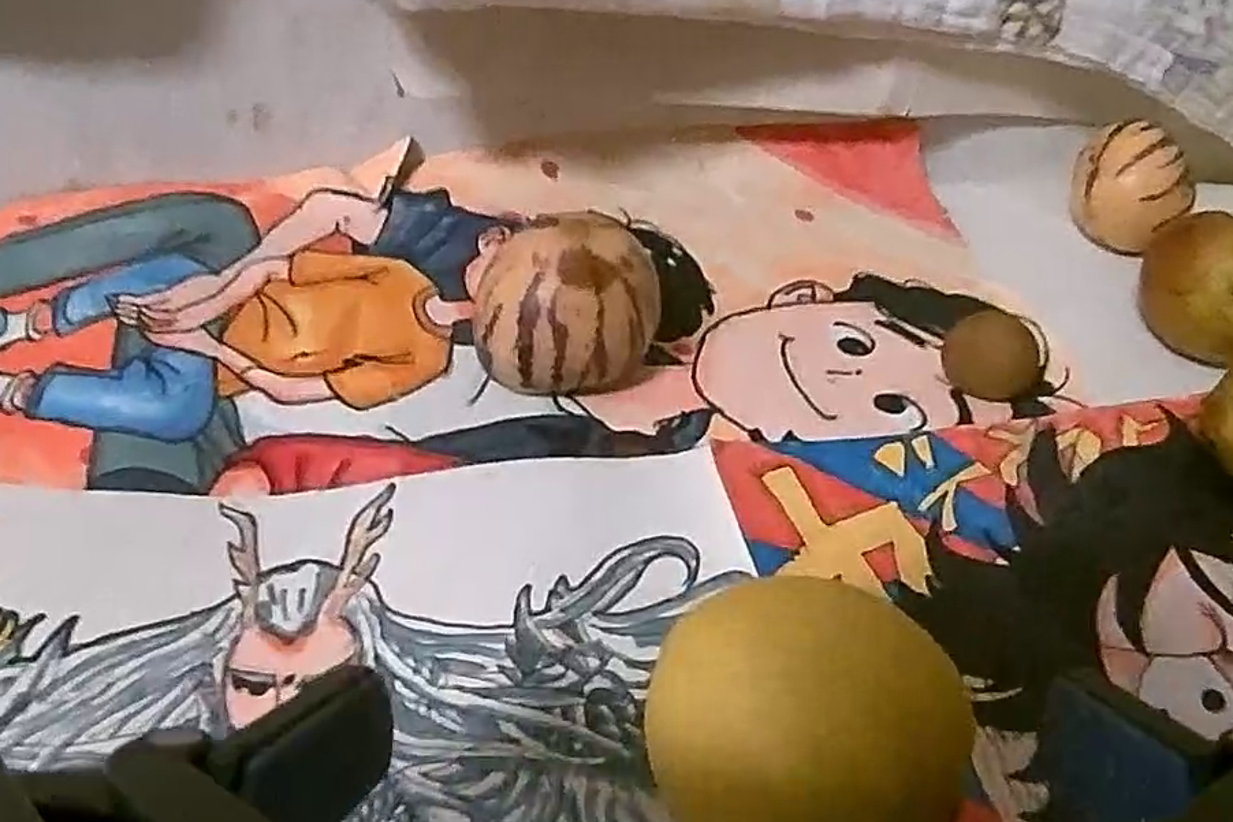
- With the wrist camera held in place, toward which side should the round yellow fruit at column 808, row 725 be moved to centre it horizontally in the image?
= left
- If the small brown fruit at column 1210, row 287 stays put, which way does the round yellow fruit at column 808, row 725 go to reach it, right or left?
= right
- Horizontally in the photo, is the path from the round yellow fruit at column 808, row 725 to the striped brown fruit at column 572, row 287 to the right or to the left?
= left
- If the fingers spread to 0.09m, is the striped brown fruit at column 572, row 287 too wide for them?
= no
